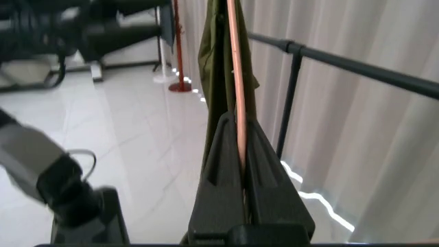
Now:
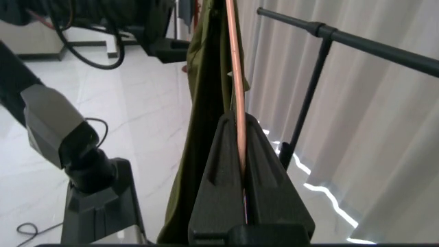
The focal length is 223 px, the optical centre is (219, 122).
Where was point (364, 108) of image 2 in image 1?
[345, 113]
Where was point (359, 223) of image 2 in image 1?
[355, 226]
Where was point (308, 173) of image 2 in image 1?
[300, 181]
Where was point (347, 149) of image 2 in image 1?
[334, 154]
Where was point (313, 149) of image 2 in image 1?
[303, 156]
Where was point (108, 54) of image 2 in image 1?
[93, 79]
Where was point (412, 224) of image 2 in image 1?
[404, 222]
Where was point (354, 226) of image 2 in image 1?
[351, 230]
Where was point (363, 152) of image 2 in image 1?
[350, 156]
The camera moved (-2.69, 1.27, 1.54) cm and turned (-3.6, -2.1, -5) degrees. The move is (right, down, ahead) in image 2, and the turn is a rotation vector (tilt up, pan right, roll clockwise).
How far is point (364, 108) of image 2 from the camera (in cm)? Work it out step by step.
In image 1: (345, 113)
Lens distortion: small
With the camera's turn undone = (345, 113) rotated by (3.6, 2.1, 5) degrees = (357, 110)
Disparity in x = 357 − 364 = -7 px, too small to triangulate
Depth ≈ 117.5 cm
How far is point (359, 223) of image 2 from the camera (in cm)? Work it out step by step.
In image 1: (355, 226)
Lens distortion: small
With the camera's turn undone = (355, 226) rotated by (3.6, 2.1, 5) degrees = (353, 223)
Disparity in x = 353 − 359 = -6 px, too small to triangulate
Depth ≈ 121.0 cm
